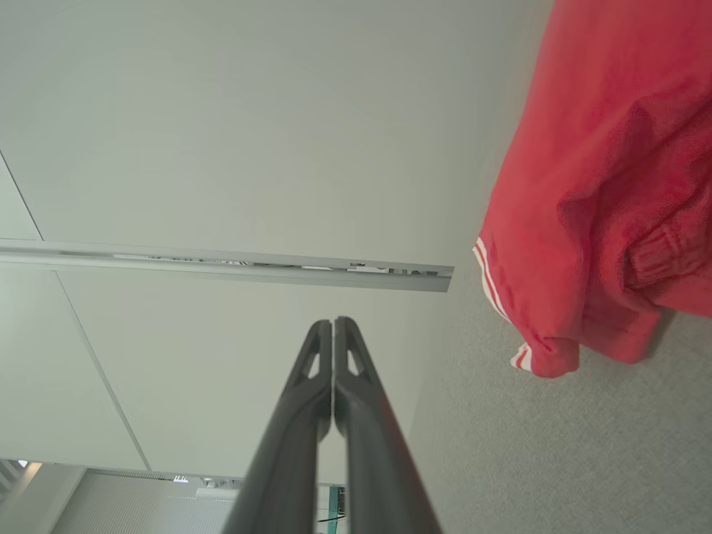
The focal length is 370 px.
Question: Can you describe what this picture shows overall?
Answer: A red piece of fabric clothing with white striped trim lies on a plain greyish surface at the right. Two dark gripper fingers reach in from the bottom, and large pale panels separated by a light metallic strip fill the left side.

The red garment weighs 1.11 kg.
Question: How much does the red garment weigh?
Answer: The red garment weighs 1.11 kg.

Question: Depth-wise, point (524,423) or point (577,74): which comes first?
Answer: point (577,74)

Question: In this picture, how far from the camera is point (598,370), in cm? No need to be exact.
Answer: roughly 21 cm

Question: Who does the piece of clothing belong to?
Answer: I can't tell from the photo who owns it.

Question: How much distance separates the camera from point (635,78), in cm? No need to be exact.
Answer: roughly 17 cm

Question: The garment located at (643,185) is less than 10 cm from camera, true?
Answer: no

